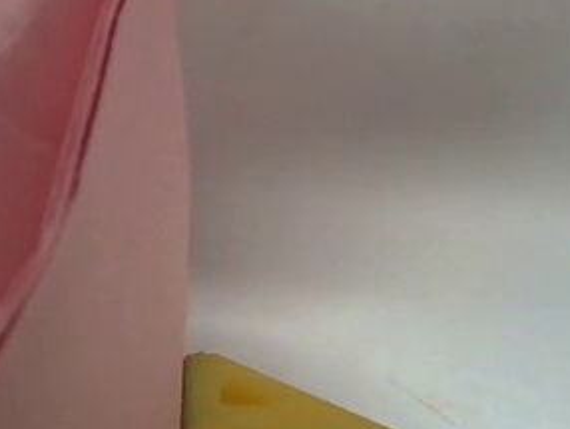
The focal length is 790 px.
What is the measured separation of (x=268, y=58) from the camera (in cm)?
15.4

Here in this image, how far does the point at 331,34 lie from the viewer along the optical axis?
0.495 feet

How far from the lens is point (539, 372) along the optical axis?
15.3cm

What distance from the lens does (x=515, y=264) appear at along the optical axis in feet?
0.496

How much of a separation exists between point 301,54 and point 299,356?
6.0cm

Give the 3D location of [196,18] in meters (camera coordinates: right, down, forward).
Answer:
(-0.018, -0.040, 0.156)

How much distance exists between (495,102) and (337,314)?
0.050 meters

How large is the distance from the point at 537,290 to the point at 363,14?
58 millimetres

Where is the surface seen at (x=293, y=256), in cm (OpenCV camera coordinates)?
(0.1, 0.8, 16.0)

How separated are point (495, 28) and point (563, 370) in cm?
6.1

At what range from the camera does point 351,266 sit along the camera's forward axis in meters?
0.158

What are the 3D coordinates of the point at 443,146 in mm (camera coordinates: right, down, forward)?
(28, -13, 150)

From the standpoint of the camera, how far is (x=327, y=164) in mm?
155

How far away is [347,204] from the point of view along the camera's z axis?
6.14 inches

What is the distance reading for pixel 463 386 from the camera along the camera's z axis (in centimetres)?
15.7

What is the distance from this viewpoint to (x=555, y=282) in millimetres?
150

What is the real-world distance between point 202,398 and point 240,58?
0.293ft
